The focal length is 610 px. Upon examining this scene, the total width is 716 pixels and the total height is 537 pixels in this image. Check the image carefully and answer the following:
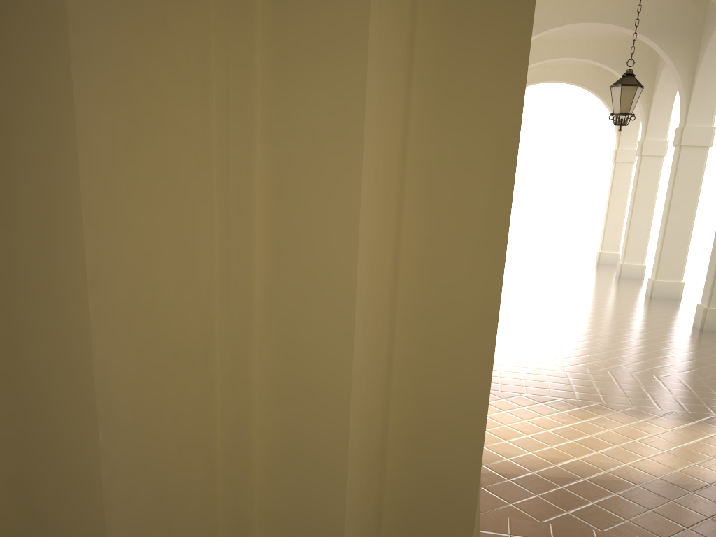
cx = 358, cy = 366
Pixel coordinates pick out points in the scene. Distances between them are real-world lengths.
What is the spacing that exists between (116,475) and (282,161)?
3.19 feet

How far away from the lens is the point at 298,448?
6.43 feet

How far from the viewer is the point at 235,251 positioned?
165 cm

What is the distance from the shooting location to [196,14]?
138cm

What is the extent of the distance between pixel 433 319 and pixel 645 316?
1143 centimetres

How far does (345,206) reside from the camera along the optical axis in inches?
67.9

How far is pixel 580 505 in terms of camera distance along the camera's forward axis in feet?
15.6

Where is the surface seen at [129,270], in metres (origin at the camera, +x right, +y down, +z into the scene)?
(-0.46, -0.19, 1.22)

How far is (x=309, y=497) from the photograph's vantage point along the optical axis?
2.00 meters

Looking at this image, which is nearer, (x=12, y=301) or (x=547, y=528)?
(x=12, y=301)

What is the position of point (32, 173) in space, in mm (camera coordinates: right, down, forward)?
(-564, -333, 1060)

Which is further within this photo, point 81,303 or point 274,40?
point 274,40

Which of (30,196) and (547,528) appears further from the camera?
(547,528)

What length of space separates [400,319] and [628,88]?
8403mm

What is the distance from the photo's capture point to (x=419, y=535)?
3.08 metres

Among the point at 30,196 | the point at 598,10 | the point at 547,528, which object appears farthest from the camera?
the point at 598,10

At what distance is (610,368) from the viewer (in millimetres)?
8658

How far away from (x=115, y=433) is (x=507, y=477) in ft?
14.3

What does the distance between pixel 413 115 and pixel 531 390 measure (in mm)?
5444

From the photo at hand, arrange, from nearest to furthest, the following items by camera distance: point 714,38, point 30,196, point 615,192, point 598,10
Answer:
point 30,196 → point 714,38 → point 598,10 → point 615,192

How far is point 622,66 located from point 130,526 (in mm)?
19981

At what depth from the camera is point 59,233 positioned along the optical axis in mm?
1082

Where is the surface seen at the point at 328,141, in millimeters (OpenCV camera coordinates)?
(-82, -619, 1687)
